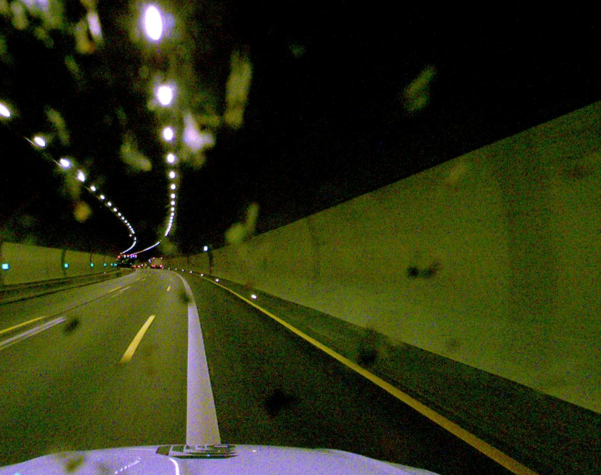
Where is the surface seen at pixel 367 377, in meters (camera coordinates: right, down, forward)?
(0.80, 1.82, 6.63)

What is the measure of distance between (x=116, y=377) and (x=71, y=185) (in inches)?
1200

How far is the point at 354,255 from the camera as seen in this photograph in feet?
42.1

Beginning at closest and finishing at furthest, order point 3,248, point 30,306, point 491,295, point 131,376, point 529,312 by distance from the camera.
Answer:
point 131,376 → point 529,312 → point 491,295 → point 30,306 → point 3,248

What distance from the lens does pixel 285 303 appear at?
17468 mm

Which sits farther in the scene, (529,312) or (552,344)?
(529,312)

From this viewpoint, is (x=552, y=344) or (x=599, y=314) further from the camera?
(x=552, y=344)

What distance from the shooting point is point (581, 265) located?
237 inches

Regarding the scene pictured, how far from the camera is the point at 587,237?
5.95 meters

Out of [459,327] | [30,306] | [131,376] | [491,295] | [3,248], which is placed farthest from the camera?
[3,248]

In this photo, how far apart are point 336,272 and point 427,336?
5644 millimetres

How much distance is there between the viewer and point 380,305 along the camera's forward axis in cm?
1097

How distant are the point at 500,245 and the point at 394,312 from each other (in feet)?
11.2

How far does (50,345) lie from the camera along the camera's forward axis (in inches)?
328

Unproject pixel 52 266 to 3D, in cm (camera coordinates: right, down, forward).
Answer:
(-2418, 267, 4335)

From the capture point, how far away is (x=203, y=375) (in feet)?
20.9

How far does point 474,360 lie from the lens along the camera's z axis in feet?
24.5

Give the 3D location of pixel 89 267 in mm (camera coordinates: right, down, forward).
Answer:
(-30450, 4135, 64931)

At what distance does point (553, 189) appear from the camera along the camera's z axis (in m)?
6.33

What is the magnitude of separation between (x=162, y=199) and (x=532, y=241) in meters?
43.1

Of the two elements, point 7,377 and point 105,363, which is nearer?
point 7,377

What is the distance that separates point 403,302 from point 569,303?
13.0 ft

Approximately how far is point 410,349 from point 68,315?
33.0ft
